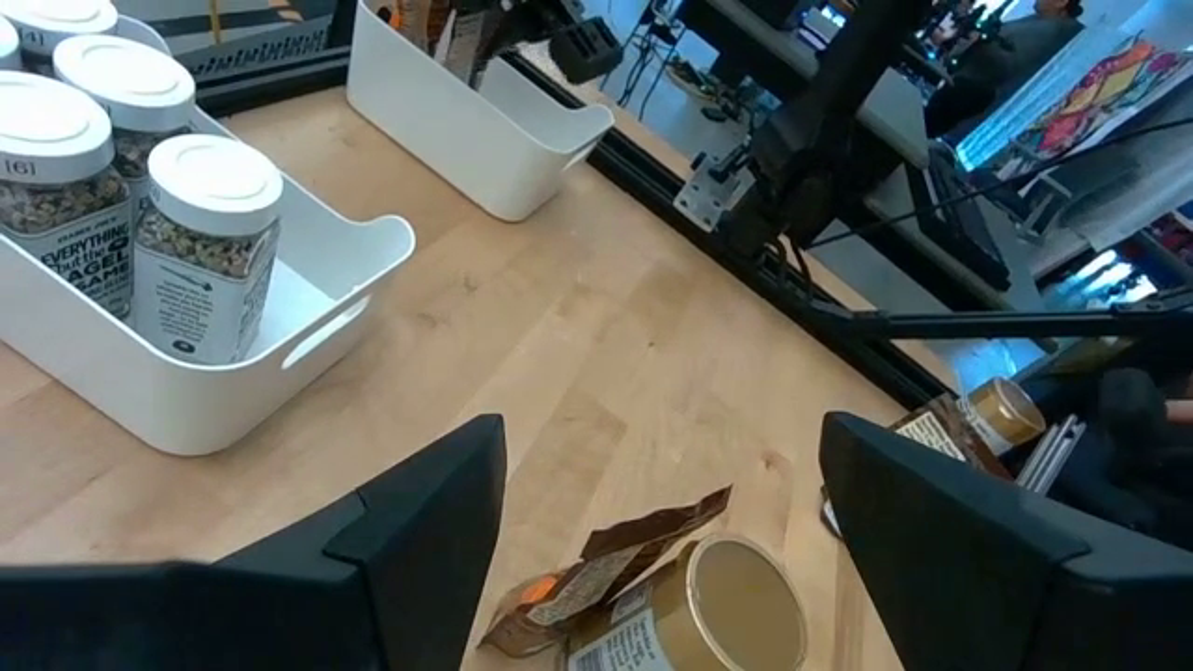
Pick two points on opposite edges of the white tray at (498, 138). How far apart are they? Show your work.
Physical size ≈ 18.5 cm
Edge pixels: (348, 69), (565, 168)
Apparent size = √((565 − 348)² + (168 − 69)²) = 239 px
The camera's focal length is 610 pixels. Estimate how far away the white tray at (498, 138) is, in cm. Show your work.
Depth = focal length × physical size ÷ apparent size = 610 × 18.5 ÷ 239 = 47.2 cm
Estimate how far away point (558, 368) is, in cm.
42.1
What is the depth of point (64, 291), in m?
0.204
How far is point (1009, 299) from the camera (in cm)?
85.6
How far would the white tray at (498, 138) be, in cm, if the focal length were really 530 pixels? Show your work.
Depth = focal length × physical size ÷ apparent size = 530 × 18.5 ÷ 239 = 41.0 cm
